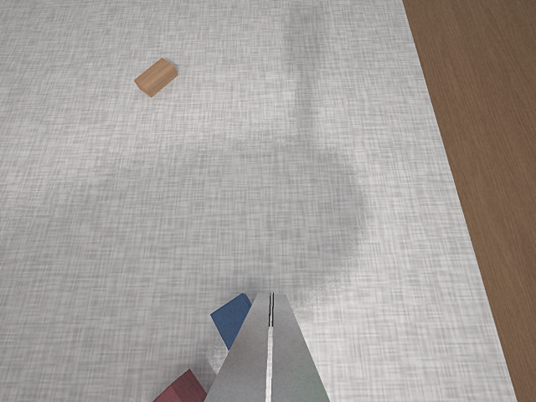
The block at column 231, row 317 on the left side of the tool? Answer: Yes
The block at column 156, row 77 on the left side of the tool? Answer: Yes
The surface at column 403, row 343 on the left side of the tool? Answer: No
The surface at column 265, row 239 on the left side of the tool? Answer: Yes
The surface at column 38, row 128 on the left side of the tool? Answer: Yes
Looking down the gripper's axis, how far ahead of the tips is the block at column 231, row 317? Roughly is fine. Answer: Approx. 3 inches
